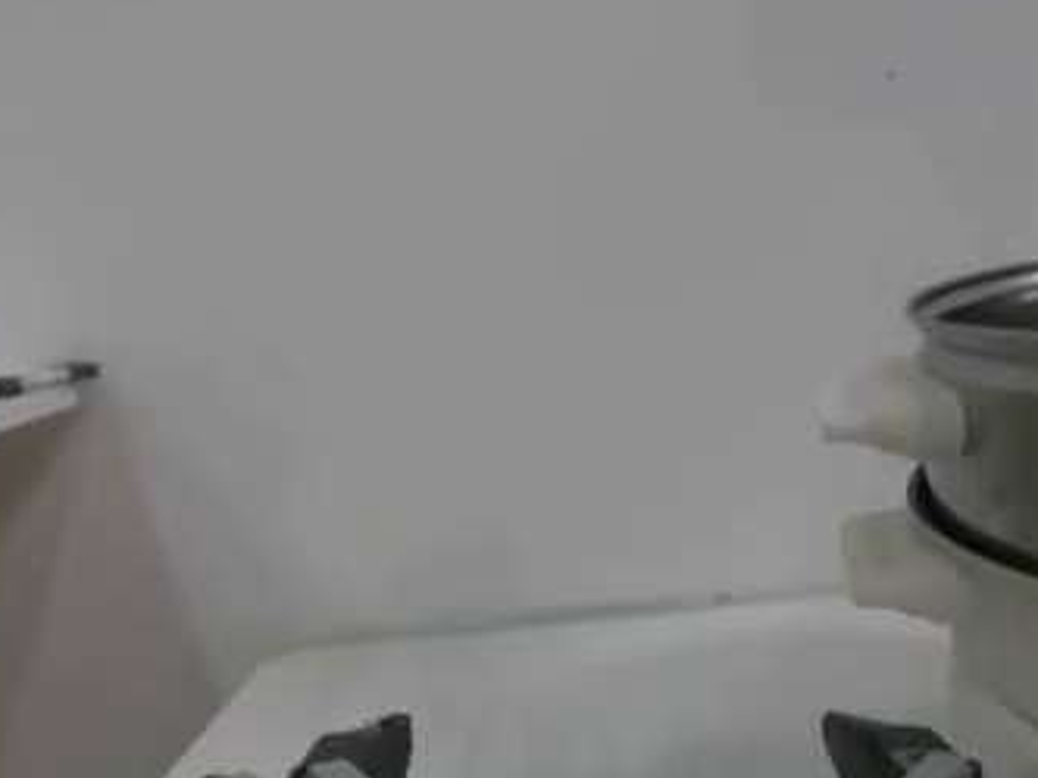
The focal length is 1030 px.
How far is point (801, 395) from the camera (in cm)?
66.6
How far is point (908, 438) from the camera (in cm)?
33.7
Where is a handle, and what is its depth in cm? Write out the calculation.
Pixel: (886, 407)
Endpoints: (817, 407), (961, 407)
Size in pixels = 961 - 817 = 144 px
Actual size ≈ 4.8 cm
Depth = focal length * actual size / size in pixels = 1030 * 4.8 / 144 = 34.3 cm
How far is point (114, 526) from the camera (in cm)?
74.1
